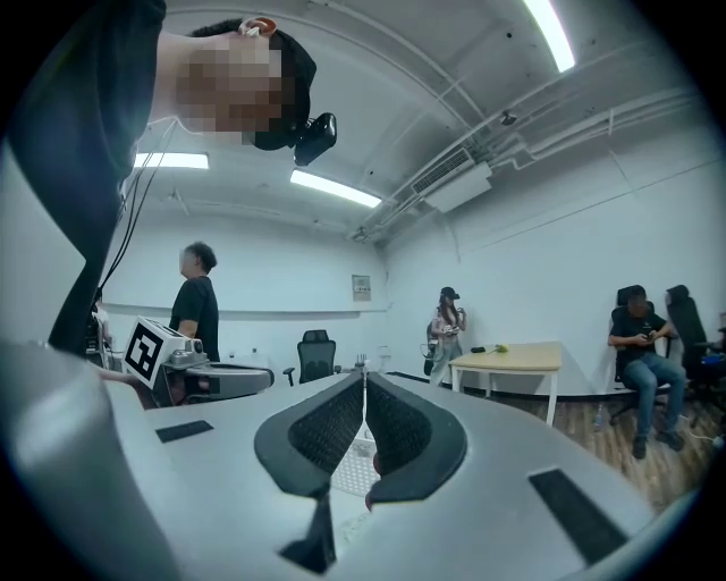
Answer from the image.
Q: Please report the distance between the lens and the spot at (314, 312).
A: About 305 centimeters
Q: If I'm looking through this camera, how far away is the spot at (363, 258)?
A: About 375 centimeters
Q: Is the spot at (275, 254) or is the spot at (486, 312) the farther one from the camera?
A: The spot at (275, 254)
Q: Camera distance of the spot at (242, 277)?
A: About 244 centimeters
